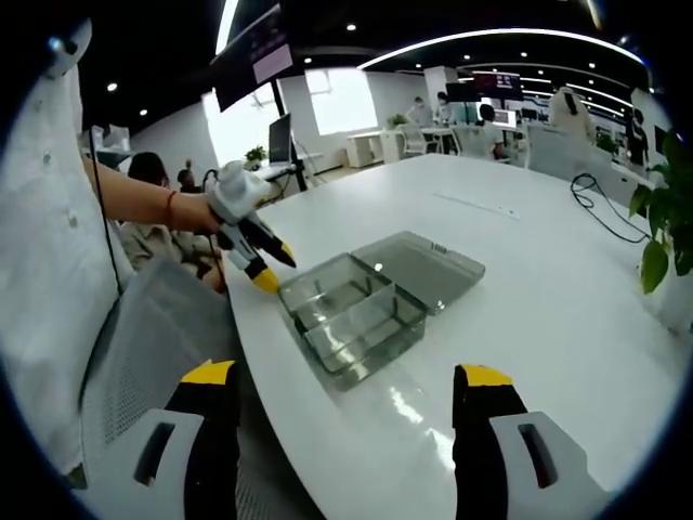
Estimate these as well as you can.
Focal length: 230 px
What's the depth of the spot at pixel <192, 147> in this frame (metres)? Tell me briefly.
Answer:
Close to 3.48 meters.
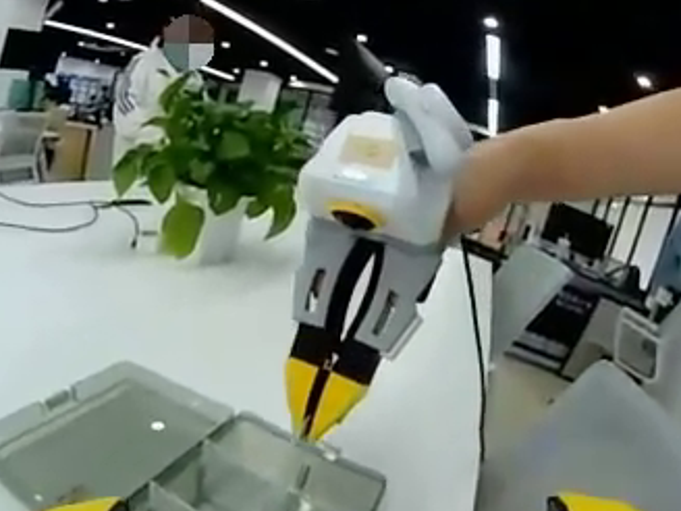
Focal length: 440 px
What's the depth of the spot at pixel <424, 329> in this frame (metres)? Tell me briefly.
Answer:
Close to 0.72 meters.
